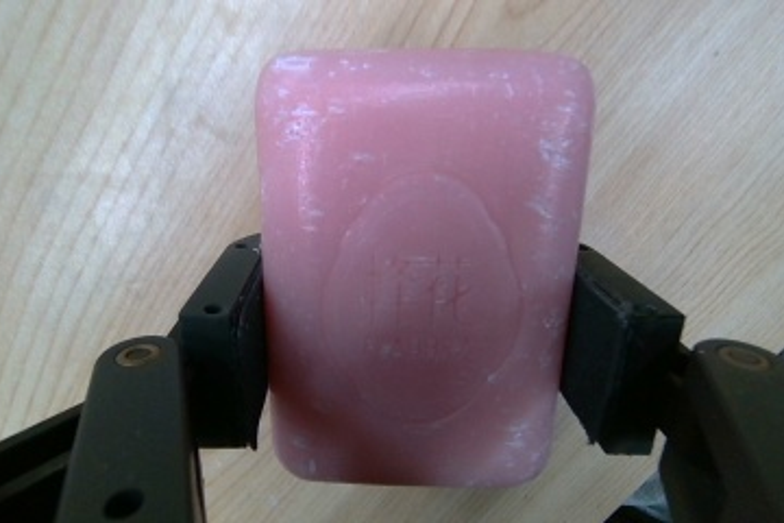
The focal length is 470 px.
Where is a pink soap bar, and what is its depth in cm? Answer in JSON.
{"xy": [423, 144], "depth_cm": 6.3}
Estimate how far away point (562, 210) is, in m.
0.067
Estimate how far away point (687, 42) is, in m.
0.115
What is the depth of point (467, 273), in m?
0.068
